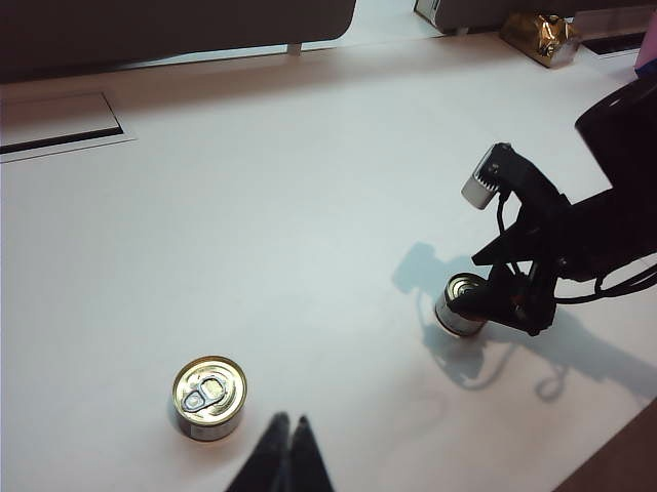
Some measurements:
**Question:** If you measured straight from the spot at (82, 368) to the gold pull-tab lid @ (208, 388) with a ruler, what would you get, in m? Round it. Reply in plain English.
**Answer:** I get 0.13 metres.

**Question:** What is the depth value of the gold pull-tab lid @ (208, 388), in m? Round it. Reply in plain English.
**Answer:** Maybe 0.32 metres.

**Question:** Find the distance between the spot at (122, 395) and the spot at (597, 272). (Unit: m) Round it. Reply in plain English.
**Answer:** approx 0.39 metres

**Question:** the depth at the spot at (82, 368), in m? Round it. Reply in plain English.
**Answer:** Somewhere near 0.38 metres.

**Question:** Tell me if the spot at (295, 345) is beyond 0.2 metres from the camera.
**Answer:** yes

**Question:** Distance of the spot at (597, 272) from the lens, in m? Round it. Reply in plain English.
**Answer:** About 0.36 metres from the camera.

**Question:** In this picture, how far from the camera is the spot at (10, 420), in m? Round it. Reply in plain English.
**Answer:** Depth: 0.35 metres.

